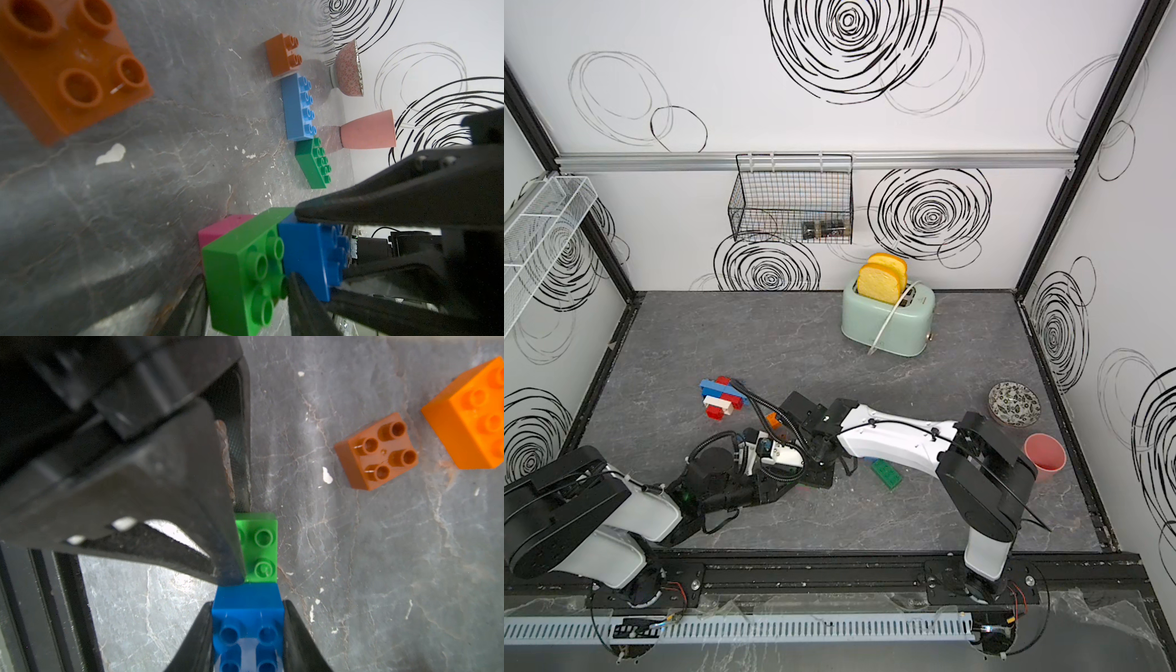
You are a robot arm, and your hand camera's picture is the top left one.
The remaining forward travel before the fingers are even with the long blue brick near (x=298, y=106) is 0.16 meters.
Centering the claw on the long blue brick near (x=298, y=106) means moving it 0.06 meters to the right and 0.04 meters up.
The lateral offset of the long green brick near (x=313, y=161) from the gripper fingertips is 0.08 meters to the right.
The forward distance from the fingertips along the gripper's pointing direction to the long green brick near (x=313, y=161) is 0.15 meters.
